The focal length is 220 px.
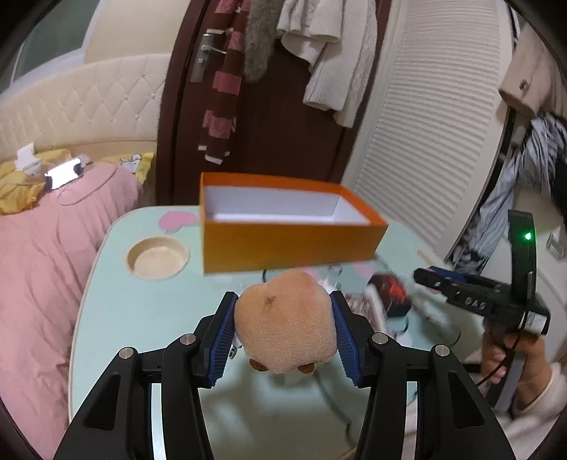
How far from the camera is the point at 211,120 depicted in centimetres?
61.3

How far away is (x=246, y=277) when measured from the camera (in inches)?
9.24

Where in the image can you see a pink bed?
(38, 269)

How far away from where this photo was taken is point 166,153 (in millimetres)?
686

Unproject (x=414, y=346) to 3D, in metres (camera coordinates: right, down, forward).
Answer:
(0.148, 0.120, 0.194)

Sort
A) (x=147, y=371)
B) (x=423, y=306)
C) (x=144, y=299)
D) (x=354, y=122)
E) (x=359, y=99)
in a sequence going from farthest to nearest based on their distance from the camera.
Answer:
1. (x=354, y=122)
2. (x=359, y=99)
3. (x=423, y=306)
4. (x=144, y=299)
5. (x=147, y=371)

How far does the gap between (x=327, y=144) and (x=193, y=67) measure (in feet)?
2.083

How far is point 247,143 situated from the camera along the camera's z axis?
77.1 cm

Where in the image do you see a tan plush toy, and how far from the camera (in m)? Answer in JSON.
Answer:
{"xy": [284, 336], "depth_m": 0.092}

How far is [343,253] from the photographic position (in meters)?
0.277

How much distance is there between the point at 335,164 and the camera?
924mm

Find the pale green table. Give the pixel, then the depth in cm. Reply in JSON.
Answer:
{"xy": [117, 311], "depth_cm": 15.2}

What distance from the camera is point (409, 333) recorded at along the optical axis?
0.693ft

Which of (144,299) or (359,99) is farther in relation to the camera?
(359,99)

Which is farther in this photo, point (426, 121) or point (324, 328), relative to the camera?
point (426, 121)

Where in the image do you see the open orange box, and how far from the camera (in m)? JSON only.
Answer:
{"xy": [290, 244], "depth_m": 0.234}

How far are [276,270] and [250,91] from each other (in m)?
0.704

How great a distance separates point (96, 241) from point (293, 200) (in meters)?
0.417

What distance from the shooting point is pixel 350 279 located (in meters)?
0.271

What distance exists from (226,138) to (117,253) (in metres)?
0.573

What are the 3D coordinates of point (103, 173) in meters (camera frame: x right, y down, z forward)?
(-0.568, -0.210, 0.492)
